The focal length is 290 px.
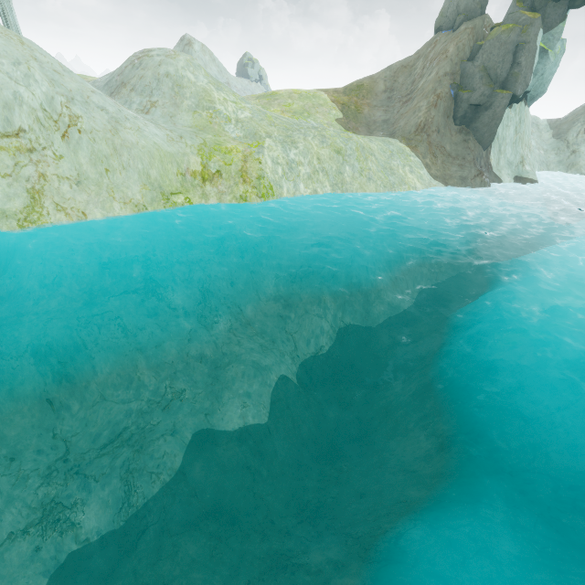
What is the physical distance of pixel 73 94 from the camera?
14.7 m

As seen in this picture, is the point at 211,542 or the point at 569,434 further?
the point at 211,542

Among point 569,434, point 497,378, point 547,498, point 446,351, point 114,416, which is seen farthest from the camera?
point 446,351

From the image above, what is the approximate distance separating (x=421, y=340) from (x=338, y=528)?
34.8 ft

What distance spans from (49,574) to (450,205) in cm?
3429

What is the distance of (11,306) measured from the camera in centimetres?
1152

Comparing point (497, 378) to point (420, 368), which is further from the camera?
point (420, 368)

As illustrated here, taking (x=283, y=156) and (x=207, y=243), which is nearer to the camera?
(x=207, y=243)

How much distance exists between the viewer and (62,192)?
14047 mm

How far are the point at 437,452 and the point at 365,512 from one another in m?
3.45

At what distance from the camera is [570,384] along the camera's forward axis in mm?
9430

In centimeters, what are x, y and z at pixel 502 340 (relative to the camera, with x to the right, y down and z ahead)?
(877, 201, 1223)

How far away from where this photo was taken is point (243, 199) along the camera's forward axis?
18531 millimetres

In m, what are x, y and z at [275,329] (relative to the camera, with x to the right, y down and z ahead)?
(-0.96, 2.10, 16.61)

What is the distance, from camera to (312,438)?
50.5 feet

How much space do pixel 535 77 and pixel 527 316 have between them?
32.5m

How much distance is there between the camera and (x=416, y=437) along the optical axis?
40.1ft

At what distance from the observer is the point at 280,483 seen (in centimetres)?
1285

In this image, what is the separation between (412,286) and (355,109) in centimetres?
2451

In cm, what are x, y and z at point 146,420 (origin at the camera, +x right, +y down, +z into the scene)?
(-586, 513, 1177)

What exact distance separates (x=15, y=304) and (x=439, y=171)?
33.8m

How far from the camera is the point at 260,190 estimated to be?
19.1m

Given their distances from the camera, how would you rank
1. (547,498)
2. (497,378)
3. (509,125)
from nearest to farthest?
(547,498), (497,378), (509,125)
